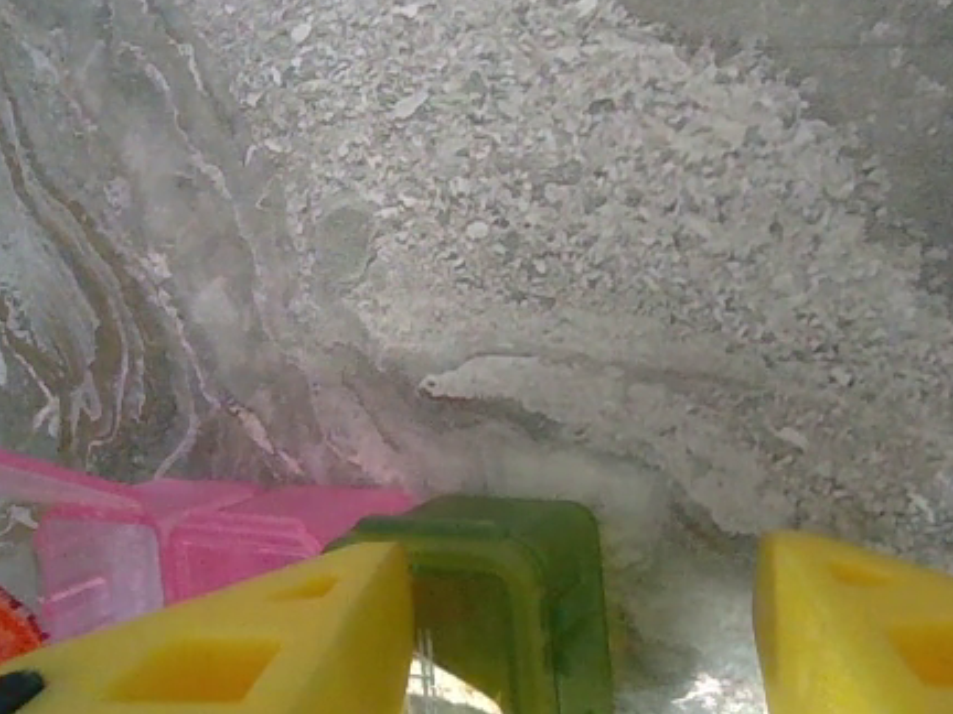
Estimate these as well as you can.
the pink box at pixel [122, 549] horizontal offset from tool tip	2.5 inches to the left.
